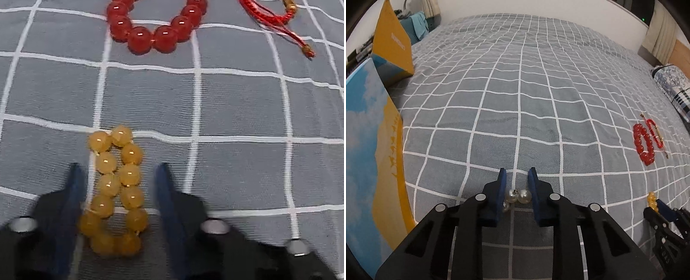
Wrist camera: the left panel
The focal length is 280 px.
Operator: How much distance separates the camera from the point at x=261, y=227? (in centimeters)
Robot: It's roughly 11.7 centimeters from the lens.
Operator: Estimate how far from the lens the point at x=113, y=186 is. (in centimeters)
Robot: I'd say 11.5 centimeters.
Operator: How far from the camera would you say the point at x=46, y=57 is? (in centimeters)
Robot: Close to 13.5 centimeters.
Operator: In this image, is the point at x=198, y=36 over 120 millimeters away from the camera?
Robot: yes
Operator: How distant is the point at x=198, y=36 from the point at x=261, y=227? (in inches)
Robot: Just about 4.2 inches.
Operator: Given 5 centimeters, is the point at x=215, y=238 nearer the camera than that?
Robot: no
